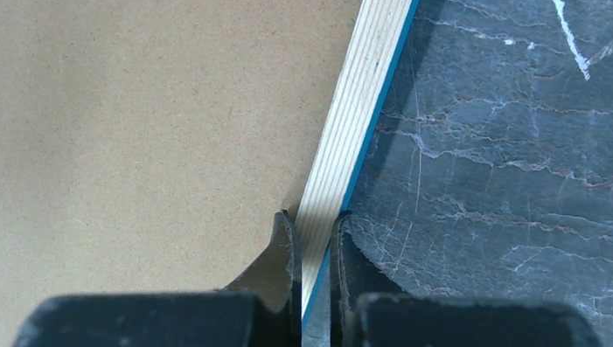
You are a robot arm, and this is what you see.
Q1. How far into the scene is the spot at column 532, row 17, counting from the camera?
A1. 12.2 cm

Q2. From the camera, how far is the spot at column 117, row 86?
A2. 16.5 cm

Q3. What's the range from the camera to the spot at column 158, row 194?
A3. 17.1 cm

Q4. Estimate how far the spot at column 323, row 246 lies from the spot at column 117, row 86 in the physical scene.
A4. 11.8 cm

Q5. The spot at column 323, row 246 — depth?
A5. 10.8 cm

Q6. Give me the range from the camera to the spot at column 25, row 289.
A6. 21.1 cm

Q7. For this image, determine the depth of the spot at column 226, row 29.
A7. 14.6 cm

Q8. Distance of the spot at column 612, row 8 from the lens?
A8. 11.5 cm

